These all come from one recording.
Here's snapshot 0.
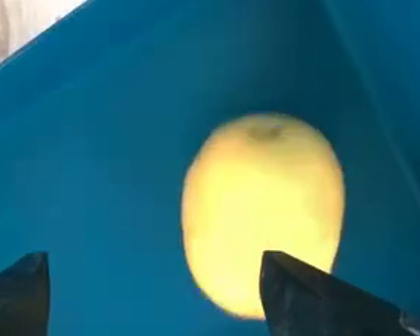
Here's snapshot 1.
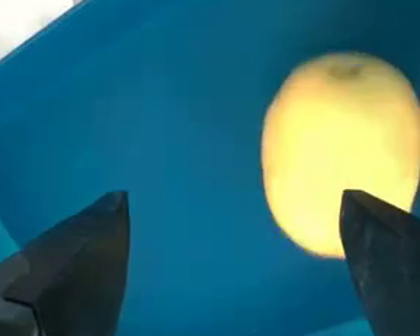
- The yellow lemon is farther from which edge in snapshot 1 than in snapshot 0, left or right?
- Left.
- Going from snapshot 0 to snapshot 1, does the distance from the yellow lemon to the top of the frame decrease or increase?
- Decrease.
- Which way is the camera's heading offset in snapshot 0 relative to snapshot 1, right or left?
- Right.
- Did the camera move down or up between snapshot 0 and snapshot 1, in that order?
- Down.
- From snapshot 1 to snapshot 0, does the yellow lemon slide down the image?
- Yes.
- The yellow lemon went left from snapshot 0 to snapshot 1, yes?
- No.
